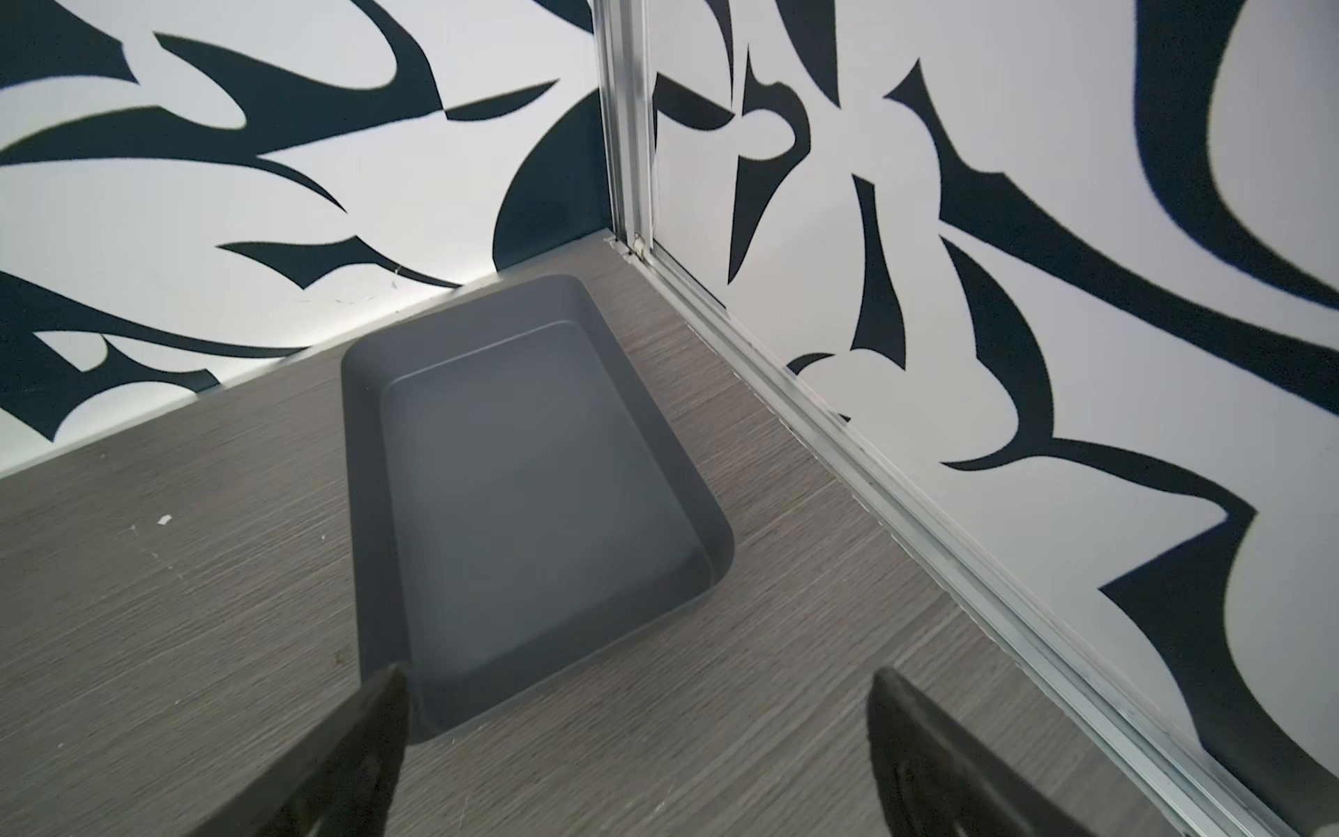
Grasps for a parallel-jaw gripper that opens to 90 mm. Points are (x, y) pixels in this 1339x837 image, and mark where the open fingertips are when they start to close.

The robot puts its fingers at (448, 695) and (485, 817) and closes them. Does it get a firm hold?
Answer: No

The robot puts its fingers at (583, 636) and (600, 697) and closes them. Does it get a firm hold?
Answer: Yes

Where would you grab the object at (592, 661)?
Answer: [[581, 641], [599, 694]]

